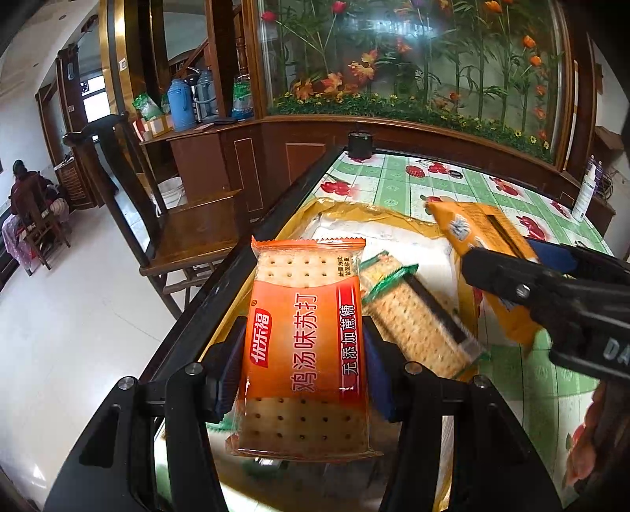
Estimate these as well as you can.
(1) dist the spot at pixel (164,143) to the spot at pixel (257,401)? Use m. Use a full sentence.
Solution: The actual distance between the spot at pixel (164,143) and the spot at pixel (257,401) is close to 2.048 meters.
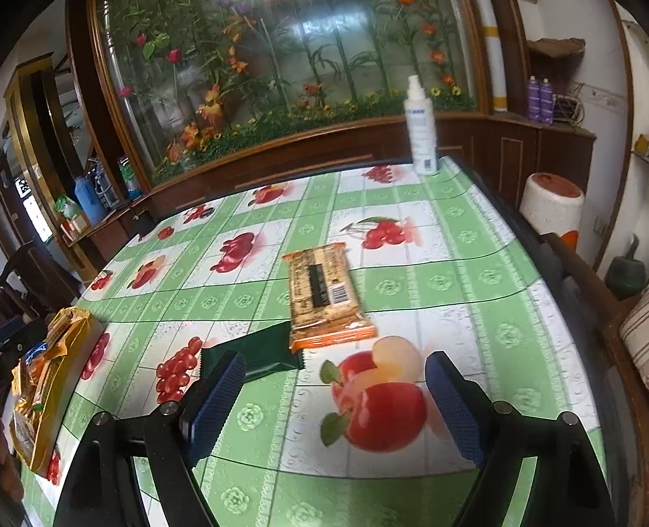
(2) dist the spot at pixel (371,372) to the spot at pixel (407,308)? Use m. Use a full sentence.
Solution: The actual distance between the spot at pixel (371,372) and the spot at pixel (407,308) is close to 0.067 meters.
